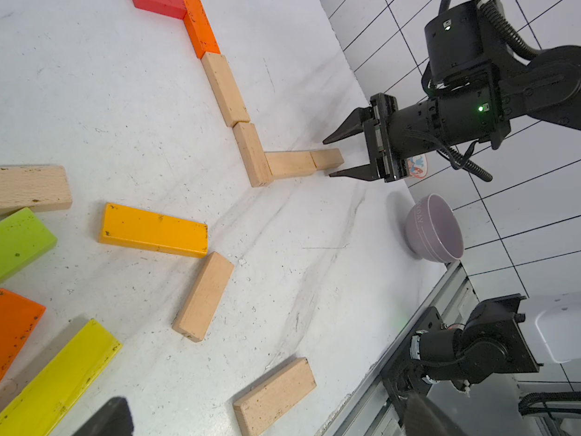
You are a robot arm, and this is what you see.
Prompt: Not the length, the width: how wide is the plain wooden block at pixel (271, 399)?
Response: 0.035 metres.

